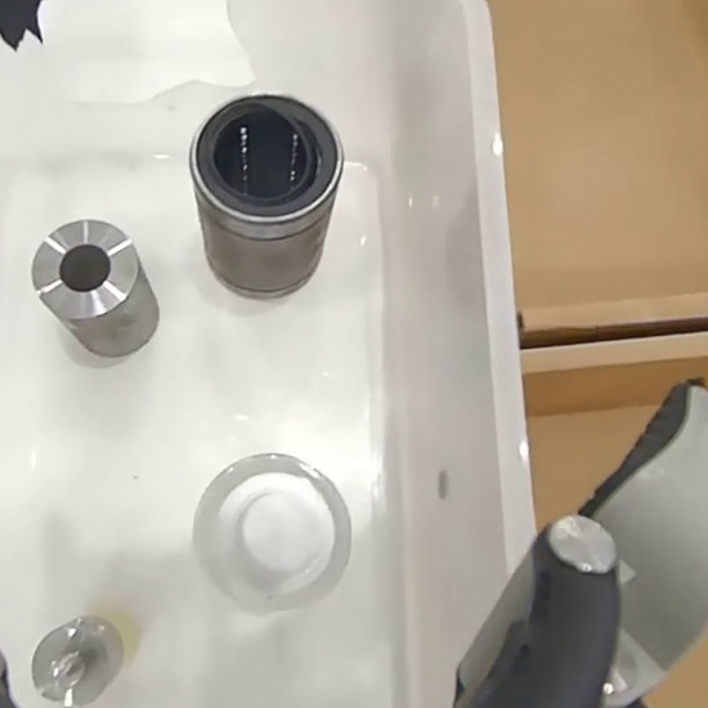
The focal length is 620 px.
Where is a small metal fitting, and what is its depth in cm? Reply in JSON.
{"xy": [80, 662], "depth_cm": 18.8}
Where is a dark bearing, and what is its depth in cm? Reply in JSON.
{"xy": [267, 204], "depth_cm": 20.0}
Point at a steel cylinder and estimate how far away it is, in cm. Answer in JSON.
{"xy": [92, 288], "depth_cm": 21.4}
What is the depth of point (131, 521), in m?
0.24
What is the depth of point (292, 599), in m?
0.23
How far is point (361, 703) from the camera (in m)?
0.23
